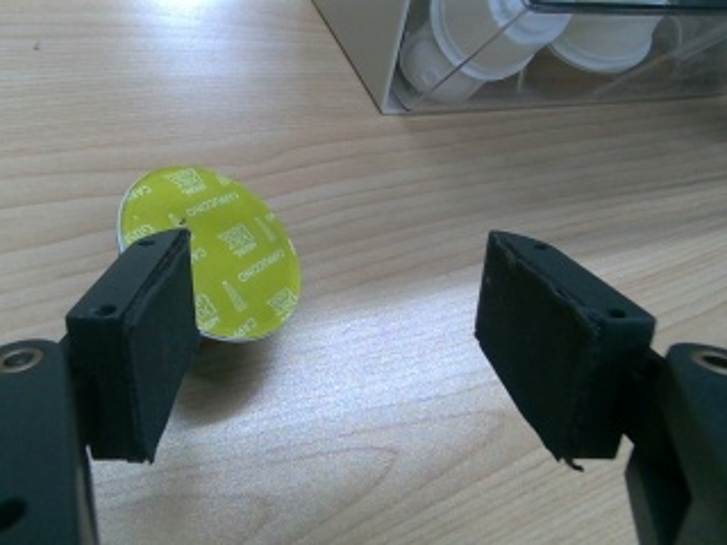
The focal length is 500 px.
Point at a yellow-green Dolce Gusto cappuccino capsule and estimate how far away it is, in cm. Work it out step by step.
Location: (180, 198)
Edge pixels: (146, 178), (285, 321)
Apparent size = √((285 − 146)² + (321 − 178)²) = 199 px
Actual size ≈ 5.3 cm
Depth = focal length × actual size / apparent size = 500 × 5.3 / 199 = 13.3 cm
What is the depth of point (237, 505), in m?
0.128
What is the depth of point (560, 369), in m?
0.079
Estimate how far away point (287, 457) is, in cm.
13.7
